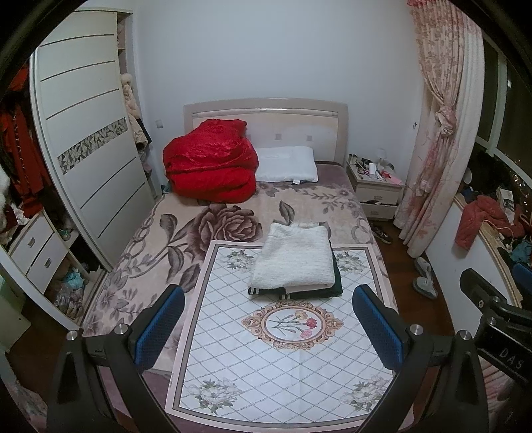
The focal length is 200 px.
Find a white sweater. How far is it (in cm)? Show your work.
Location: (294, 256)
Edge pixels: (256, 258), (332, 258)
Span in the image = 332 - 256 = 76 px
Physical span ≈ 26.9 cm
Distance = focal length · physical span / span in the image = 200 · 26.9 / 76 = 70.8 cm
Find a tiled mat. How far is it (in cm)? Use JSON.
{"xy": [286, 360], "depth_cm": 57.0}
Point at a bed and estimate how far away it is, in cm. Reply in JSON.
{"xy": [206, 213], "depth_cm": 116.8}
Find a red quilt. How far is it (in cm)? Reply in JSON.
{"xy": [209, 163], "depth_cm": 110.2}
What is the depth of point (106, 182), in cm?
118.7
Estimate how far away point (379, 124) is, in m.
1.439
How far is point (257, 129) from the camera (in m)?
1.504
